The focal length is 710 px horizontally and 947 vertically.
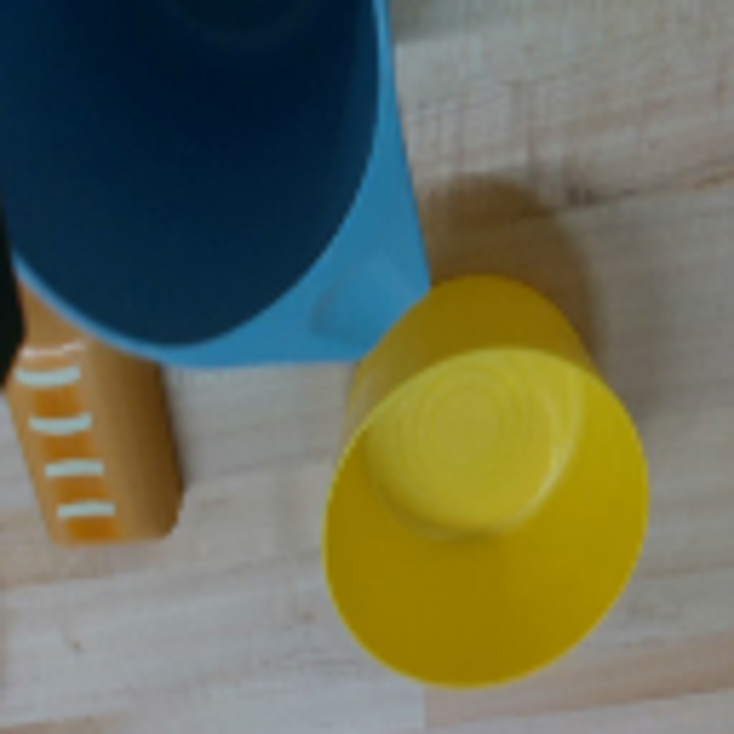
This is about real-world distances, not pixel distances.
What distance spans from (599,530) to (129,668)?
214mm

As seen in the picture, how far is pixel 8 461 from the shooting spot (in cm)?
27.3

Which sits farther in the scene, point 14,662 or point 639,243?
point 14,662

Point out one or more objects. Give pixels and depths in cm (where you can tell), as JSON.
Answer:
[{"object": "yellow bowl", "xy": [490, 501], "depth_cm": 28.4}, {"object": "cup", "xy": [203, 174]}, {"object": "orange block", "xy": [88, 432], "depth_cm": 23.7}]

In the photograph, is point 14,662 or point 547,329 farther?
point 14,662

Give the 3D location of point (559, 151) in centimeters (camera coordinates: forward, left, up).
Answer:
(22.0, -5.9, 4.9)

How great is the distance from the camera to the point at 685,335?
0.252m

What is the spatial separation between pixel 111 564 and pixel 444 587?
13.9 centimetres

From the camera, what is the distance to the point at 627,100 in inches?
8.41

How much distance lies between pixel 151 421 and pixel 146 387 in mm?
11

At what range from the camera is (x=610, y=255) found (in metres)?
0.238

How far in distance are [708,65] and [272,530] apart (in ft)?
0.656

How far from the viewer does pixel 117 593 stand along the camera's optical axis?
307 mm

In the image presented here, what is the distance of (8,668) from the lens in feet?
1.070

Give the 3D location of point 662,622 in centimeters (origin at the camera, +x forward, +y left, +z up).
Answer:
(31.9, -13.1, -8.6)

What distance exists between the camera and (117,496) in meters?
0.251

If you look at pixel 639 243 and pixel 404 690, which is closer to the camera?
pixel 639 243

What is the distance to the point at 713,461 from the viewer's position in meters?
0.278
